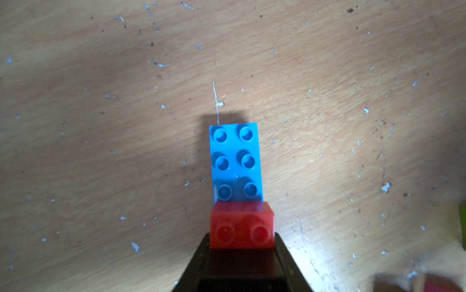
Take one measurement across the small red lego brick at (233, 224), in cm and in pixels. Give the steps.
Real span: about 3.2 cm
Opposite edges: (210, 224), (274, 224)
Span in pixels = 274 - 210 = 64 px
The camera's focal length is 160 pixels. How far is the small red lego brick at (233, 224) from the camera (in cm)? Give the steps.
Depth = focal length * real span / span in pixels = 160 * 3.2 / 64 = 8.0 cm
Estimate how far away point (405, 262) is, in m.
0.121
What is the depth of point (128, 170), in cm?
11.6
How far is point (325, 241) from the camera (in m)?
0.119
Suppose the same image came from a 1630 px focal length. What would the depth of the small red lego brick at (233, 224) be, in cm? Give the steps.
Depth = focal length * real span / span in pixels = 1630 * 3.2 / 64 = 81.5 cm
